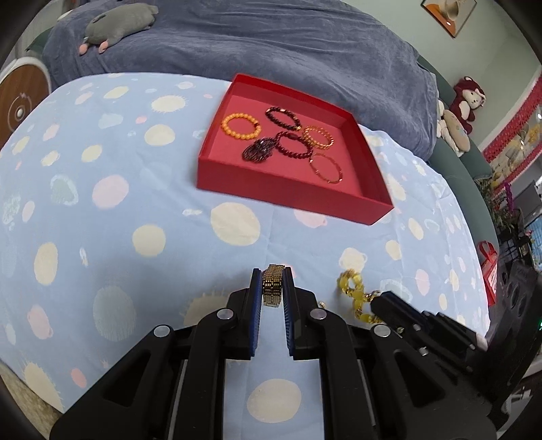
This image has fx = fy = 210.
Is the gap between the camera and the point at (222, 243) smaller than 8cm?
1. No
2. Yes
1
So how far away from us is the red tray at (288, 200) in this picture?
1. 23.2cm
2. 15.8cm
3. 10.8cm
1
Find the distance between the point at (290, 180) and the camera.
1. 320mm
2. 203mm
2
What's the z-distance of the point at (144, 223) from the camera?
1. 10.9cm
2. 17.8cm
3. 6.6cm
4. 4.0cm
2
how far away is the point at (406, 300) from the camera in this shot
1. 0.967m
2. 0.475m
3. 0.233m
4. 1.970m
3
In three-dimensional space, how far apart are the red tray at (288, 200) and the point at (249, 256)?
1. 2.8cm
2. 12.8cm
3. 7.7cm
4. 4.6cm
3
